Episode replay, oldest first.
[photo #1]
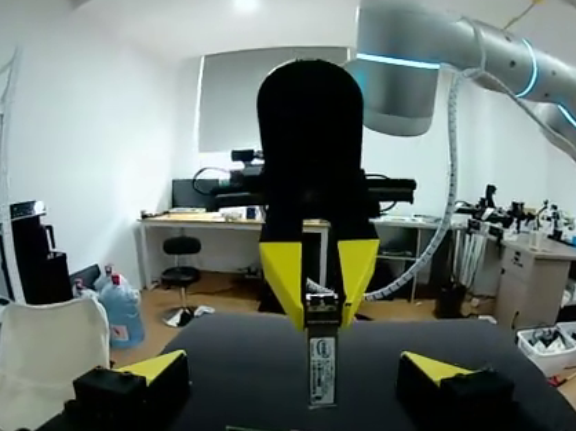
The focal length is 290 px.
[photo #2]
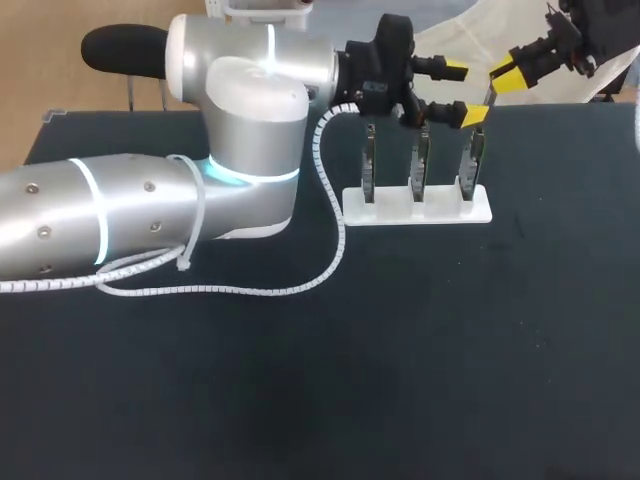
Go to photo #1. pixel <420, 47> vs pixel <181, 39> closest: pixel <420, 47>
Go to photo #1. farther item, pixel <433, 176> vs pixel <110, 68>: pixel <433, 176>
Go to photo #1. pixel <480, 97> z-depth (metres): 2.5
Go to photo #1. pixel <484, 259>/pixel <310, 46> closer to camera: pixel <484, 259>
